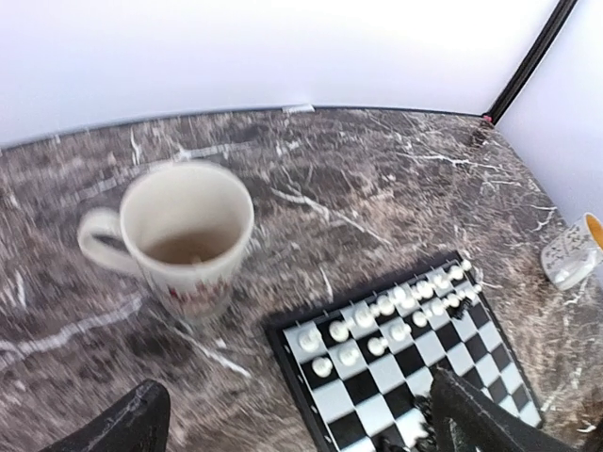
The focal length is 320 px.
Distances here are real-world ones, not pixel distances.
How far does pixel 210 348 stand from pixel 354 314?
5.87 inches

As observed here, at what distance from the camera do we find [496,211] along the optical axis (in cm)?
50.3

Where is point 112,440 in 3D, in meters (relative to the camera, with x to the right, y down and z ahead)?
(-0.044, 0.051, 0.058)

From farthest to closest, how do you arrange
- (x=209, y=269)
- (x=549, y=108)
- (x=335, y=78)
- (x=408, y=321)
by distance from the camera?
1. (x=549, y=108)
2. (x=335, y=78)
3. (x=408, y=321)
4. (x=209, y=269)

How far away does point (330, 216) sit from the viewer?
1.356 feet

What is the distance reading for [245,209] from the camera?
228 millimetres

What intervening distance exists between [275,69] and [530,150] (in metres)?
0.690

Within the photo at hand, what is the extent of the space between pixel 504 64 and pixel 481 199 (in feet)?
1.339

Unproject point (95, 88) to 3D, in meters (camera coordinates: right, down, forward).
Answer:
(-0.294, -0.206, 0.389)

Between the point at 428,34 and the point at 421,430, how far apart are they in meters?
0.624

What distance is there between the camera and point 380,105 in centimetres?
62.9

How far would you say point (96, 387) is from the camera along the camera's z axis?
0.241 metres

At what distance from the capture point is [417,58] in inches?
21.42

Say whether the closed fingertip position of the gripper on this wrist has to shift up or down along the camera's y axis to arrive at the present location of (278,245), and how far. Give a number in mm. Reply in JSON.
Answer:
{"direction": "up", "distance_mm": 33}

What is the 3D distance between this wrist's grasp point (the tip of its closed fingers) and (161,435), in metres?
0.047

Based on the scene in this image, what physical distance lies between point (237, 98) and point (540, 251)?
0.608 meters

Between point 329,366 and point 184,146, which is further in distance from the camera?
point 184,146

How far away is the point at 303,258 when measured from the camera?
0.370m

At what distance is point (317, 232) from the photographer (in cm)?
39.5

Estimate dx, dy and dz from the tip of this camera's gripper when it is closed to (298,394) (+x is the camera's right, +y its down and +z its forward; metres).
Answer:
(0.002, 0.098, 0.176)

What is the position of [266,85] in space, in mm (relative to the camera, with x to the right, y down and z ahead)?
(-45, -237, 504)

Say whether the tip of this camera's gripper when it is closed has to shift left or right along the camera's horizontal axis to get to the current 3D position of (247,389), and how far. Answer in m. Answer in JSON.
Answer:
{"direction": "left", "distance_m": 0.046}

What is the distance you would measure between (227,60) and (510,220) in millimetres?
554

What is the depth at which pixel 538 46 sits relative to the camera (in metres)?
0.557

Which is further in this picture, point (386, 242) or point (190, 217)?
point (386, 242)

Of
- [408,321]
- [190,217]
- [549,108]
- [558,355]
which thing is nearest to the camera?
[190,217]

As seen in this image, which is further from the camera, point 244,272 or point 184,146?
point 184,146
